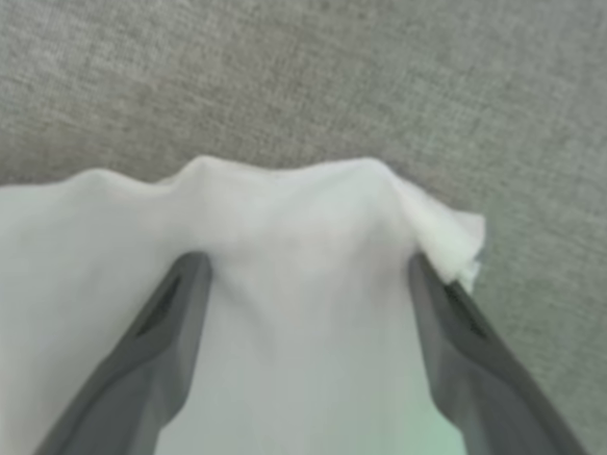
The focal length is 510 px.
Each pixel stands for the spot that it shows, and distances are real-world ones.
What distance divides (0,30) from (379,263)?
0.079 m

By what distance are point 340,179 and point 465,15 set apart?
41mm

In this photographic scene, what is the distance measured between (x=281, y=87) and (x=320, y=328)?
0.047 m

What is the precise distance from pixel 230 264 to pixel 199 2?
0.048 meters

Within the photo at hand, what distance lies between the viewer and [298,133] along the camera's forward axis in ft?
0.319

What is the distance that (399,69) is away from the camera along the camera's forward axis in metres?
0.099

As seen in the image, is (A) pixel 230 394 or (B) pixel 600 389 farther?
(B) pixel 600 389

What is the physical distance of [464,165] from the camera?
10.5cm

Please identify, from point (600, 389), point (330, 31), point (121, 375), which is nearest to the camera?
point (121, 375)

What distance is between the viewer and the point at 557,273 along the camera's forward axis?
0.114 meters

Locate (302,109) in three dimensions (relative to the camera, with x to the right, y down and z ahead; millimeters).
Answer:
(0, -22, 97)

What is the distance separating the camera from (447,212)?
0.334ft

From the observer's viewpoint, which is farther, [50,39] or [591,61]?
[591,61]

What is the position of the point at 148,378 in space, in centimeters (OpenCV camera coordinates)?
(-2.3, 2.2, 7.4)

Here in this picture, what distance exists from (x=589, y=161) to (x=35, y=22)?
0.113 m

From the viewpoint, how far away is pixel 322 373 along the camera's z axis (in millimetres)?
103

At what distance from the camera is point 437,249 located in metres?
0.099

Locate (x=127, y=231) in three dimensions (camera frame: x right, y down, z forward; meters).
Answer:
(-0.032, 0.001, 0.092)

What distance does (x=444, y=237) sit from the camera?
0.099 meters

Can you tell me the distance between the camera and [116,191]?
3.57 inches

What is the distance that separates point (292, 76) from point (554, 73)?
0.056m

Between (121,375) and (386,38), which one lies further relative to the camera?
(386,38)

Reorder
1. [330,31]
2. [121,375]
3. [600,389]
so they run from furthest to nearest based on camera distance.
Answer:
[600,389] > [330,31] > [121,375]
